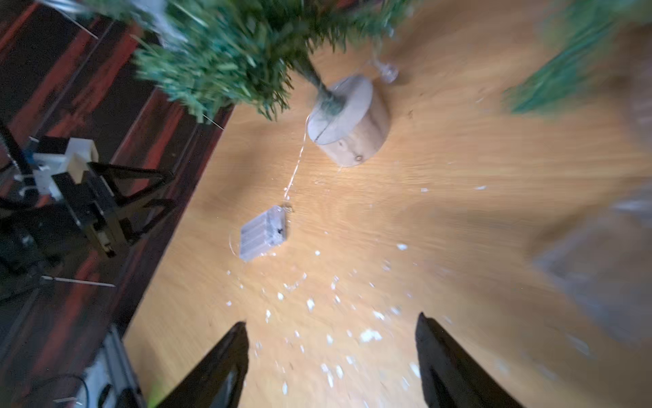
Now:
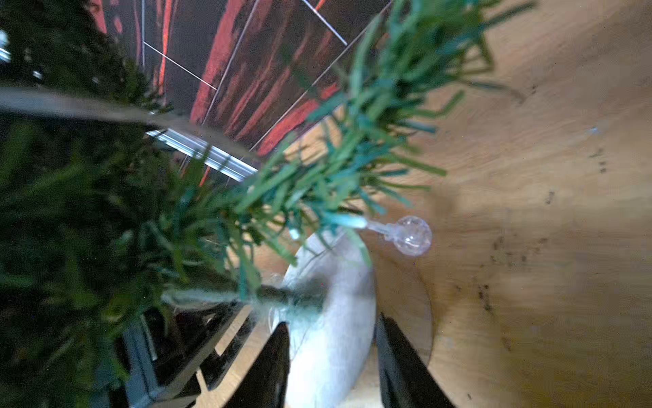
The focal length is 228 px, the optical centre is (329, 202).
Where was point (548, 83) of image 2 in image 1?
[462, 28]
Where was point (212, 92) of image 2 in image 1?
out of view
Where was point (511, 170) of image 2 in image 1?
[434, 66]
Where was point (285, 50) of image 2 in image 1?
out of view
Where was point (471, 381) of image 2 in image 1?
[394, 143]
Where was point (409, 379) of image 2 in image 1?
on the gripper
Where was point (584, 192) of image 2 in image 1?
[454, 74]
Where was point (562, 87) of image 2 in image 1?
[466, 31]
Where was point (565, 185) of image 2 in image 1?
[450, 72]
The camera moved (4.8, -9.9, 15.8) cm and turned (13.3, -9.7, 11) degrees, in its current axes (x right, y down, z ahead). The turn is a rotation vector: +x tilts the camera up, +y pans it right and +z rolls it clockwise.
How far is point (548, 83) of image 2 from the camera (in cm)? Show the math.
Match in image 1: (462, 28)
Lens distortion: small, but non-square pixels can throw off triangulation
Depth by eye ≈ 13.2 cm
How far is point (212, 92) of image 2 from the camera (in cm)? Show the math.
Match in image 1: out of view, so can't triangulate
Depth by eye ≈ 43.5 cm
